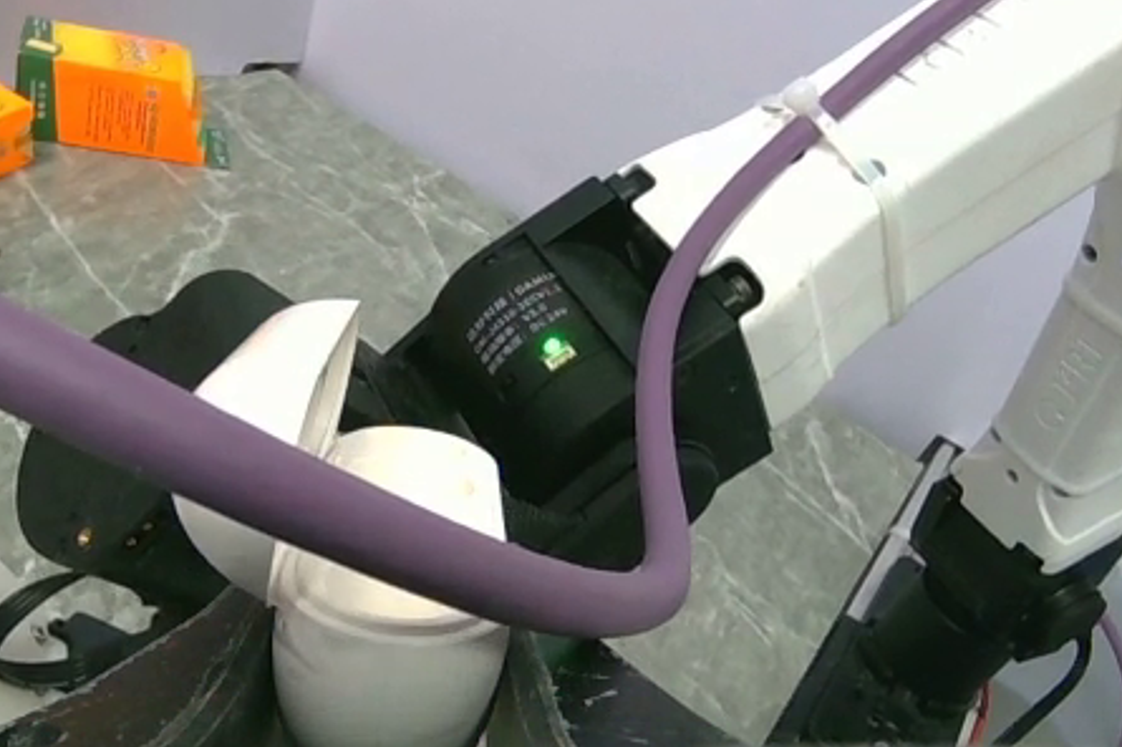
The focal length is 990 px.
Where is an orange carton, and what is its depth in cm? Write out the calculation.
Pixel: (109, 92)
Edge pixels: (20, 75), (204, 106)
Size in the image = √((204 − 20)² + (106 − 75)²) = 187 px
Real size ≈ 13.2 cm
Distance from the camera = focal length × real size ÷ size in the image = 990 × 13.2 ÷ 187 = 69.9 cm
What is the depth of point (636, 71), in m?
0.812
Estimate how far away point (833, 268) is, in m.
0.226
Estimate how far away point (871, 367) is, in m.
0.798
